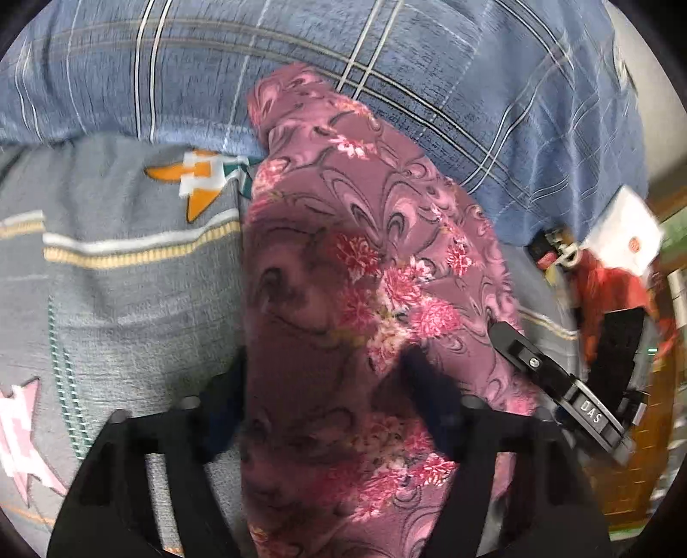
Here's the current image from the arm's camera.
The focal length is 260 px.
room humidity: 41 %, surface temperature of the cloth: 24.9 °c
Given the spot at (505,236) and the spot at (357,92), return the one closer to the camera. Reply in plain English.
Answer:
The spot at (357,92) sits closer.
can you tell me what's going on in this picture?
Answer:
a black gripper is reaching towards a piece of floral cloth lying on a grey patterned bedsheet, with a plaid pillow behind it.
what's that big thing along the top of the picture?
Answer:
a plaid pillow
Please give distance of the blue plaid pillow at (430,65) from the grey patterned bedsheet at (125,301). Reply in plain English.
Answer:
Somewhere around 27.1 centimetres.
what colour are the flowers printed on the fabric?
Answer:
the flowers are mostly pink.
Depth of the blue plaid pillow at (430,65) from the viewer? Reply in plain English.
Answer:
Looks like 15.7 centimetres.
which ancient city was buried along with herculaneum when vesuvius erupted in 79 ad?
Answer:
pompeii was buried in that eruption.
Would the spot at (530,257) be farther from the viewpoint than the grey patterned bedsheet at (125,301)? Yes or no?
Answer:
yes
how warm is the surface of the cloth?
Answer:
the cloth's surface is at 24.9 °c.
